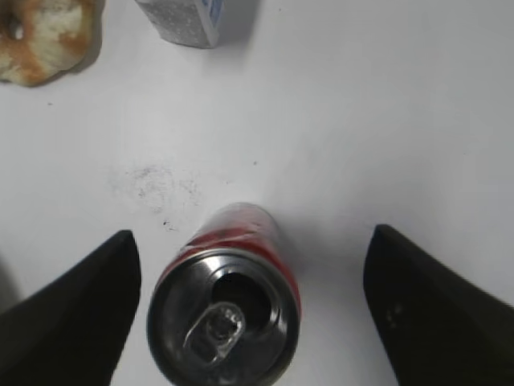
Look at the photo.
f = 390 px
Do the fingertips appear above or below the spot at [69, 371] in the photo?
Above
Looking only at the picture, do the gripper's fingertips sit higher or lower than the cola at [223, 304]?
Higher
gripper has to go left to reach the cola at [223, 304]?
Yes
